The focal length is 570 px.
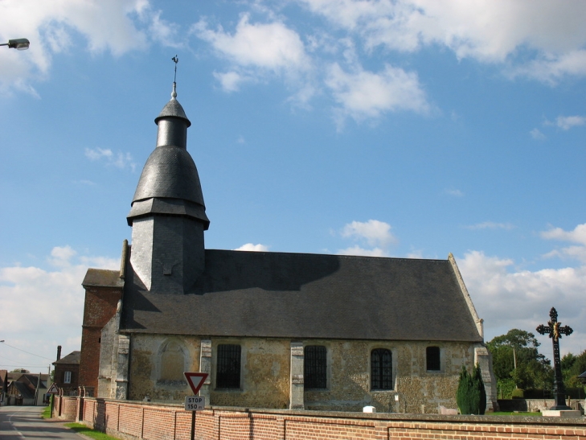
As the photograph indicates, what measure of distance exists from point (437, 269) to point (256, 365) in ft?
36.9

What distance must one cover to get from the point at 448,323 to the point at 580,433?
2118 cm

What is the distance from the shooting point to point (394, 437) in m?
7.80

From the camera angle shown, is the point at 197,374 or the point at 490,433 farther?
the point at 197,374

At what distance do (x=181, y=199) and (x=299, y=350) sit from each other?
8.75m

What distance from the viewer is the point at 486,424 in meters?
6.74

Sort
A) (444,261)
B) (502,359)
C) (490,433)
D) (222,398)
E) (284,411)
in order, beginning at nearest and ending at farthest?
(490,433), (284,411), (222,398), (444,261), (502,359)

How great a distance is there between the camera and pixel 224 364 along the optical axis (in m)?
24.2

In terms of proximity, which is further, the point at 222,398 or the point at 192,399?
the point at 222,398

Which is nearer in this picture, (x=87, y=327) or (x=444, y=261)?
(x=87, y=327)

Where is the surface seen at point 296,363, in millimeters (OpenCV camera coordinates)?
(135, 6014, 24030)

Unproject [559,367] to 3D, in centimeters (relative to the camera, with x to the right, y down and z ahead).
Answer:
(1041, 576, 2238)

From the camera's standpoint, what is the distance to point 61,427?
78.4 feet

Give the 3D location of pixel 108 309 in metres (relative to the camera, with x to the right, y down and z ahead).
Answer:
(-8.29, 4.02, 25.74)

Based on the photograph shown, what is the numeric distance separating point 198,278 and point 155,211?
3653mm

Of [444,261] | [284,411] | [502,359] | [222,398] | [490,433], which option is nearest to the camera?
[490,433]

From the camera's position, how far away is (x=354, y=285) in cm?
2785

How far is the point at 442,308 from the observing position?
27333 millimetres

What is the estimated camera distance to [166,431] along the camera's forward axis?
46.2 ft

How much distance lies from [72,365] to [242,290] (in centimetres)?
3333

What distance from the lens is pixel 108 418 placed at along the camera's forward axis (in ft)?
62.8

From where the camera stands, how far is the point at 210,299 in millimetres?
25669

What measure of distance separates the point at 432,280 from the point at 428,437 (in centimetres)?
2245
